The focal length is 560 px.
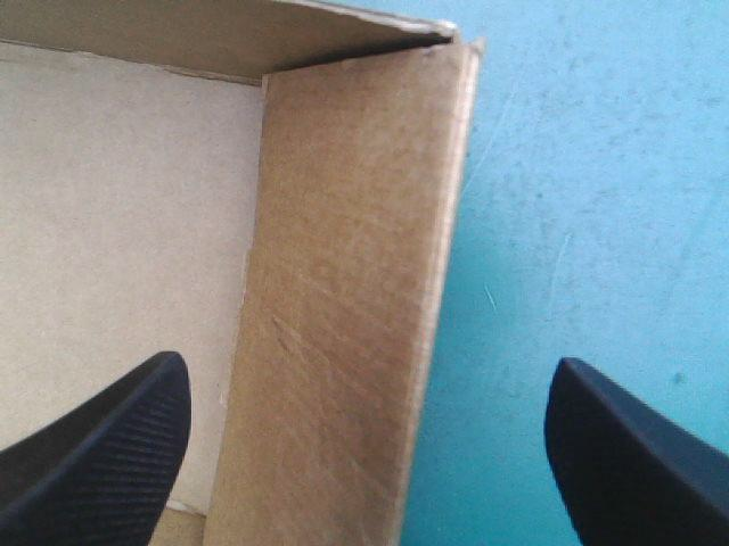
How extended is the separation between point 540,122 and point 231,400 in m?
0.160

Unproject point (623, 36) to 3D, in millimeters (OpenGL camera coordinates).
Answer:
(93, 75, -203)

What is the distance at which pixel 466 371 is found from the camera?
0.224 m

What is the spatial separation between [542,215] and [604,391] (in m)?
0.120

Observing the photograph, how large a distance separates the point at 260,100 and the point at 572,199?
124 mm

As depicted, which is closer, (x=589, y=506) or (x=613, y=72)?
(x=589, y=506)

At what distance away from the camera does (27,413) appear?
0.244 meters

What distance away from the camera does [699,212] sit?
20.8 cm

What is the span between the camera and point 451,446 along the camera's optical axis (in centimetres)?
22.8

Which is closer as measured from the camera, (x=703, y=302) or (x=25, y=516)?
(x=25, y=516)

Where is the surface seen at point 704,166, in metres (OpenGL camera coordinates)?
(0.123, 0.029, -0.205)

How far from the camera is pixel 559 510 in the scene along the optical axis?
8.93 inches

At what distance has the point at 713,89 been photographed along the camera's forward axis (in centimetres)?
20.2

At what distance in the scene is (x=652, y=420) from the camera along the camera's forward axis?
9.3 cm

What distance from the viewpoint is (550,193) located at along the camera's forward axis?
0.212 m

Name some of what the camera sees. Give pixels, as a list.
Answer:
- cover [355, 216]
- box [341, 295]

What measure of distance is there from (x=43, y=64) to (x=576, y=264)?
0.220 m
